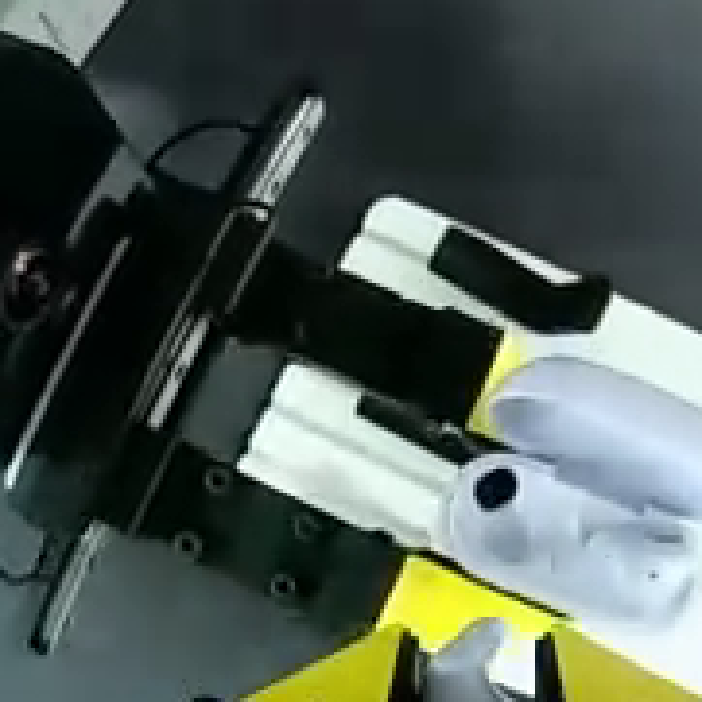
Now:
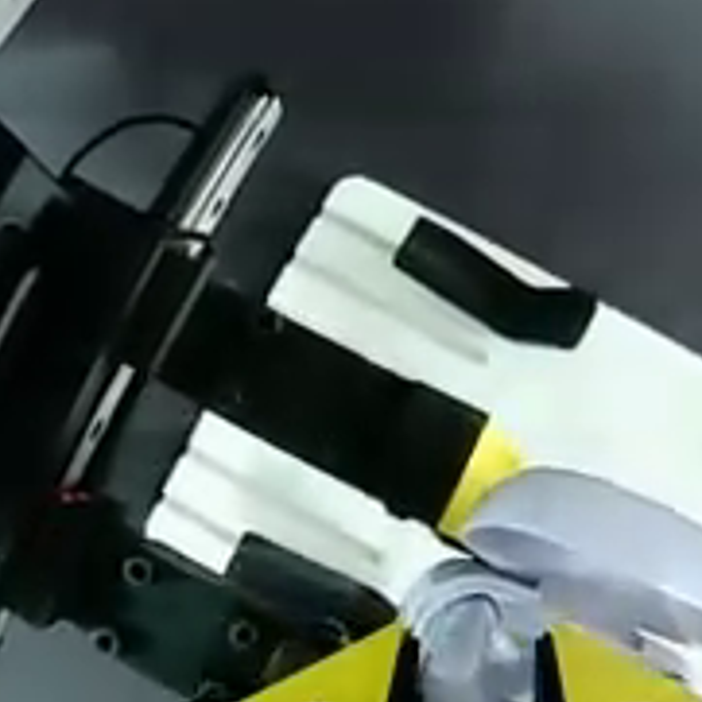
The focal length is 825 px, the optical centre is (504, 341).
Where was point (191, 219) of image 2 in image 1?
[256, 193]
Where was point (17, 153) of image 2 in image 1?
[116, 138]
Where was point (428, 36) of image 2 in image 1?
[447, 69]
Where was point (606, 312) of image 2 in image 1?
[620, 300]
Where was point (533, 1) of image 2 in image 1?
[540, 32]
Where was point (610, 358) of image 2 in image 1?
[626, 338]
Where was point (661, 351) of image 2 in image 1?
[672, 332]
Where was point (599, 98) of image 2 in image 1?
[605, 114]
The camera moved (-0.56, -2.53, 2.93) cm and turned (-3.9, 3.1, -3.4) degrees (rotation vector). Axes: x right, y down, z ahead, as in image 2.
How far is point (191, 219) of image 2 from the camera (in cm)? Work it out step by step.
Match in image 1: (256, 193)
Lens distortion: too large to triangulate
Estimated depth ≈ 13.3 cm
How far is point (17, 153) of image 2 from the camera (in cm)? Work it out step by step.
Match in image 1: (116, 138)
Lens distortion: too large to triangulate
Estimated depth ≈ 10.5 cm
